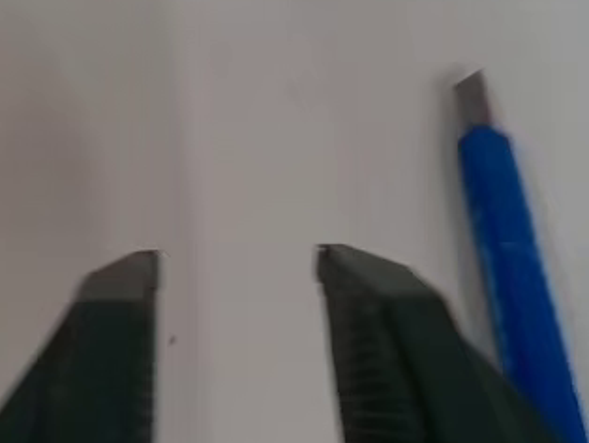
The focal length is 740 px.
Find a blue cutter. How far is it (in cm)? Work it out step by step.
Position in the image: (518, 278)
Opposite edges: (483, 295), (549, 278)
Apparent span = √((549 − 483)² + (295 − 278)²) = 68 px
Real span ≈ 1.5 cm
Distance = focal length × real span / apparent span = 740 × 1.5 / 68 = 16.3 cm
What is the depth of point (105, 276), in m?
0.086
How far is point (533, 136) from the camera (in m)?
0.184
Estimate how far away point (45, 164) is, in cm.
16.9
